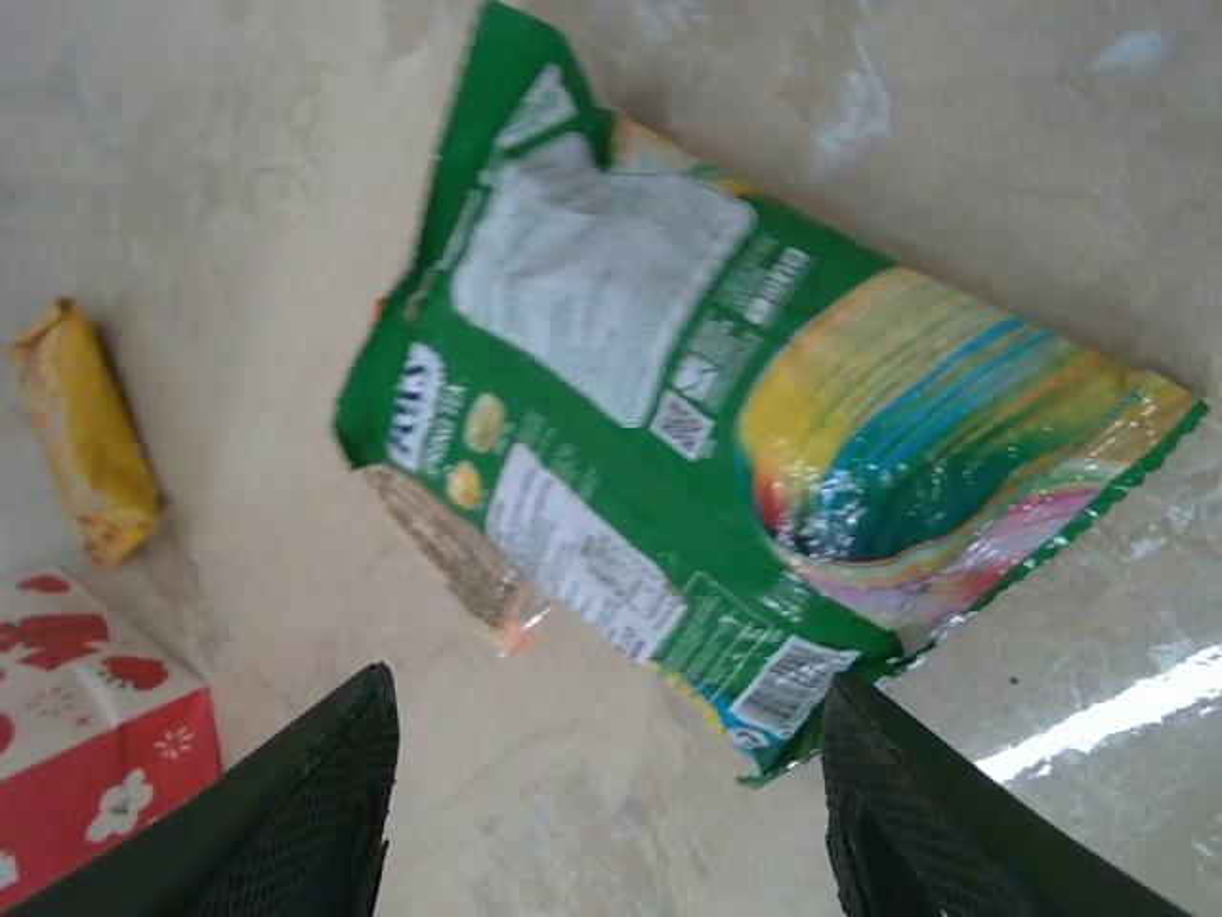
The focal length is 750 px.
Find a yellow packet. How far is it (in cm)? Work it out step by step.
Location: (86, 459)
Edges: (42, 322), (135, 550)
Span in the image = sqrt((135 - 42)**2 + (550 - 322)**2) = 246 px
Physical span ~ 12.6 cm
Distance = focal length * physical span / span in the image = 750 * 12.6 / 246 = 38.4 cm
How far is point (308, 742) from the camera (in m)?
0.07
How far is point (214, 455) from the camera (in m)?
0.36
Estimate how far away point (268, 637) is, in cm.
38.0
